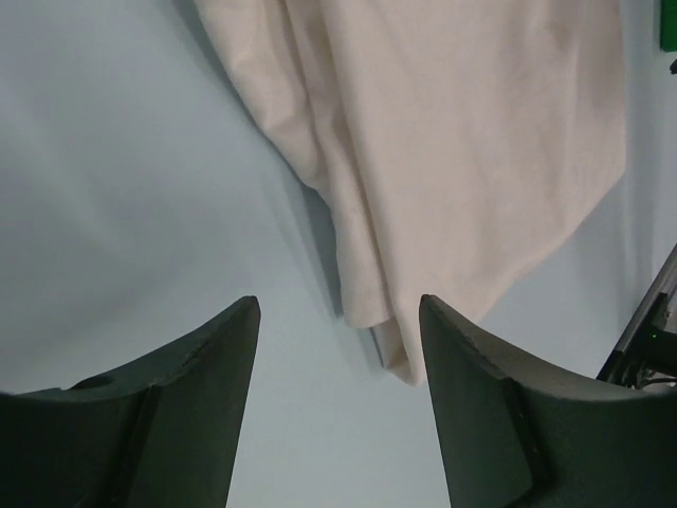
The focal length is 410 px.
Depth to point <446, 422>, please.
11.4 cm.
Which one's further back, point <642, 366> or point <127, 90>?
Point <642, 366>.
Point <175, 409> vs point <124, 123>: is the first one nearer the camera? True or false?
True.
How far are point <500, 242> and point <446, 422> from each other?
17.1 cm.
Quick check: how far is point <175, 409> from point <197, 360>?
1.3 cm.
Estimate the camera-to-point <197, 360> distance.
8.8 cm.
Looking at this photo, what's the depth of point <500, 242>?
26.1 cm.
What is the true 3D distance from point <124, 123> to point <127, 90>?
1.1 cm.
